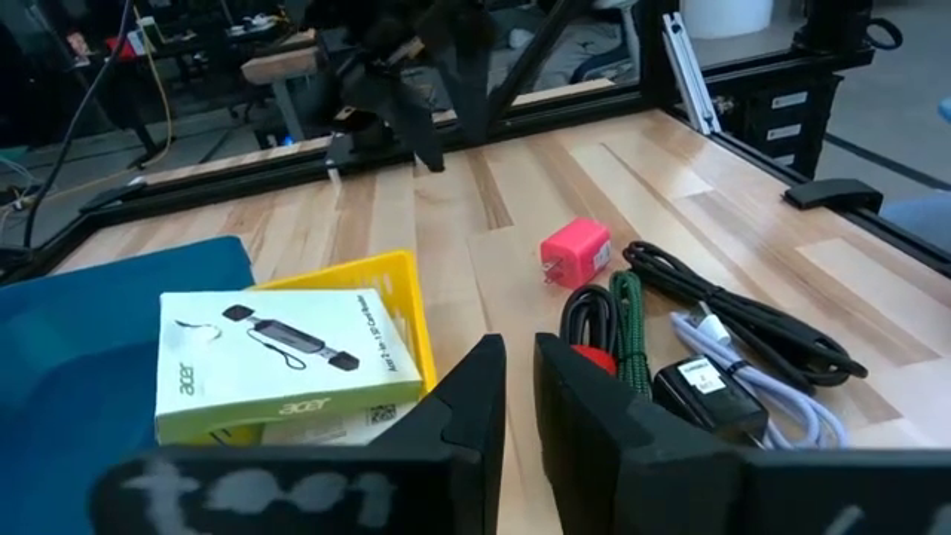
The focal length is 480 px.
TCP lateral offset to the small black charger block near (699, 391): right by 8.7 cm
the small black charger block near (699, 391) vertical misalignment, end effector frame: down by 6.7 cm
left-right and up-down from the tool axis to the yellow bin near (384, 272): left by 7.1 cm, down by 5.0 cm
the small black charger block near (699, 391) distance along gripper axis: 8.5 cm
